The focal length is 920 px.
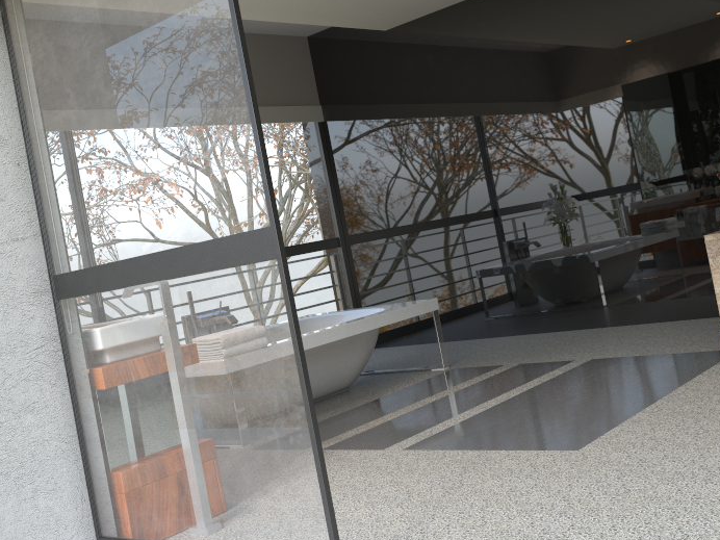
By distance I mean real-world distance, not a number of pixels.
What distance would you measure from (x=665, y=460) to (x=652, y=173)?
3.64 meters

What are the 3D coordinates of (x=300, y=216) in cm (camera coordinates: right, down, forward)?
(-155, -139, 2408)

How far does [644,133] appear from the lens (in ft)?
21.5

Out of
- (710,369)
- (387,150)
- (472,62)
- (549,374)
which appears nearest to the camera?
(710,369)

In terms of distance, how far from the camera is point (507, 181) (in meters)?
7.40

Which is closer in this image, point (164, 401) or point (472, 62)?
point (164, 401)

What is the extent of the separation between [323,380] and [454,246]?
2.24 metres

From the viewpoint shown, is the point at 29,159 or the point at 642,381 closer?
the point at 29,159

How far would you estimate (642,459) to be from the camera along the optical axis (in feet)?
11.2

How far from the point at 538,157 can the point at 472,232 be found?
0.90 m

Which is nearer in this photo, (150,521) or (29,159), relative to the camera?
(150,521)

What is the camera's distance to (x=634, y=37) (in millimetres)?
6488

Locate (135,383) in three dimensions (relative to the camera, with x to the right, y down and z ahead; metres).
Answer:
(-0.54, 0.27, 2.30)

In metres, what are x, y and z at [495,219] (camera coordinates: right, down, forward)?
(1.12, -0.42, 7.53)

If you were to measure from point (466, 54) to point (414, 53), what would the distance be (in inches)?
21.6

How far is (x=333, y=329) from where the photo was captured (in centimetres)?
578

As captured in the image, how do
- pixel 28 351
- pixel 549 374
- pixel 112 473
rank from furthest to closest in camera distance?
1. pixel 549 374
2. pixel 28 351
3. pixel 112 473

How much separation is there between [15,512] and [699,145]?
195 inches

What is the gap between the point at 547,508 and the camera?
3.11 metres

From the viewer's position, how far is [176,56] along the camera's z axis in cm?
437

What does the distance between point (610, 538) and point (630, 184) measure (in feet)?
14.4

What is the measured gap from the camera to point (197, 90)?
4.00 metres

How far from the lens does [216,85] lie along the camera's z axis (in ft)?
12.8
